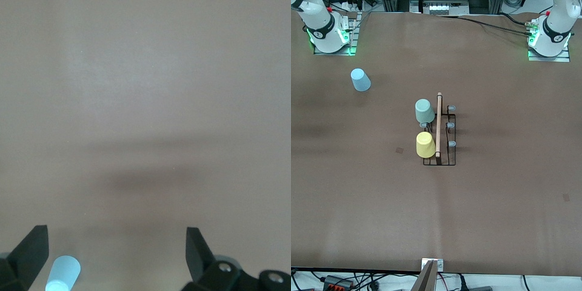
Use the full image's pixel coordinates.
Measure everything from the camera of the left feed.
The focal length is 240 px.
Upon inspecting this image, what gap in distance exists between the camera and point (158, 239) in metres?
0.62

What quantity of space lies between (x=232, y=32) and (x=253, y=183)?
1.196ft

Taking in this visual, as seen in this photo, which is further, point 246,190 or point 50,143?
point 246,190

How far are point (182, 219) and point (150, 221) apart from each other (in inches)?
3.28

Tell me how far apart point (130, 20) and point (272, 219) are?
608mm

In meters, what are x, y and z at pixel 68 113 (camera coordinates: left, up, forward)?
(0.185, 0.076, 0.552)

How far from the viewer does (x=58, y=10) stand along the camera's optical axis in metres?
0.51

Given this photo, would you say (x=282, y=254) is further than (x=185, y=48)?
Yes

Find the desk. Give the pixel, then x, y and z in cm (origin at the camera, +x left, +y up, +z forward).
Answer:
[182,91], at (-8.5, 12.7, 55.5)

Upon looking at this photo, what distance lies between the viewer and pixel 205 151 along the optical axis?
583 millimetres

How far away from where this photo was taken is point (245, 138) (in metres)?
0.58

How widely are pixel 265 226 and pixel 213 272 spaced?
24.17 inches

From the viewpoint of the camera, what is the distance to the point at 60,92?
543 mm

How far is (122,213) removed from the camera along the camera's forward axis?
0.60m

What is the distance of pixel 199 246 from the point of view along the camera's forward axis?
124 millimetres

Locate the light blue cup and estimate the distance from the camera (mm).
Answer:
(62,274), 557 mm

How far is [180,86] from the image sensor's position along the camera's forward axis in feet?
1.81

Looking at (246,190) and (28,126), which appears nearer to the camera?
(28,126)

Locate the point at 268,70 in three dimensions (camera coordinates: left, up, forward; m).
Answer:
(-0.286, 0.174, 0.555)
